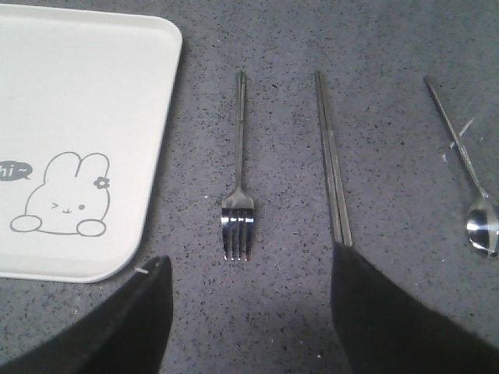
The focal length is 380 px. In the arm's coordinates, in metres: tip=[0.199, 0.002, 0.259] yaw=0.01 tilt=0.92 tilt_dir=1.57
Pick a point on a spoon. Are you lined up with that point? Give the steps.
Spoon: at (482, 224)
Spot straight below the gripper: (253, 356)
Error right in the picture ≈ 0.174 m
Error up in the picture ≈ 0.091 m
Picture right, in the arm's axes = (cos(yaw), sin(yaw)) = (cos(0.01), sin(0.01)) = (1.000, 0.010)
Picture up, in the arm's axes = (-sin(yaw), cos(yaw)) = (-0.010, 1.000)
Move = error right * picture right + error up * picture up = 0.174 * (1.000, 0.010) + 0.091 * (-0.010, 1.000) = (0.173, 0.093) m
New position = tip + move = (0.199, 0.002) + (0.173, 0.093) = (0.372, 0.095) m
Distance to move = sqrt(0.173^2 + 0.093^2) = 0.196 m
Lined up (within 0.02 m)? 0.196 >= 0.02, so no
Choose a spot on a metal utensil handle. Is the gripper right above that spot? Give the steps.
Metal utensil handle: at (440, 100)
Spot straight below the gripper: (253, 356)
Error right in the picture ≈ 0.178 m
Error up in the picture ≈ 0.218 m
Picture right, in the arm's axes = (cos(yaw), sin(yaw)) = (cos(0.01), sin(0.01)) = (1.000, 0.010)
Picture up, in the arm's axes = (-sin(yaw), cos(yaw)) = (-0.010, 1.000)
Move = error right * picture right + error up * picture up = 0.178 * (1.000, 0.010) + 0.218 * (-0.010, 1.000) = (0.176, 0.220) m
New position = tip + move = (0.199, 0.002) + (0.176, 0.220) = (0.375, 0.222) m
Distance to move = sqrt(0.176^2 + 0.220^2) = 0.282 m
Lined up (within 0.02 m)? 0.282 >= 0.02, so no
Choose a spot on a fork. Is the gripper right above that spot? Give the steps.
Fork: at (238, 206)
Spot straight below the gripper: (253, 356)
Error right in the picture ≈ -0.011 m
Error up in the picture ≈ 0.105 m
Picture right, in the arm's axes = (cos(yaw), sin(yaw)) = (cos(0.01), sin(0.01)) = (1.000, 0.010)
Picture up, in the arm's axes = (-sin(yaw), cos(yaw)) = (-0.010, 1.000)
Move = error right * picture right + error up * picture up = -0.011 * (1.000, 0.010) + 0.105 * (-0.010, 1.000) = (-0.012, 0.105) m
New position = tip + move = (0.199, 0.002) + (-0.012, 0.105) = (0.187, 0.107) m
Distance to move = sqrt((-0.012)^2 + 0.105^2) = 0.106 m
Lined up (within 0.02 m)? 0.106 >= 0.02, so no
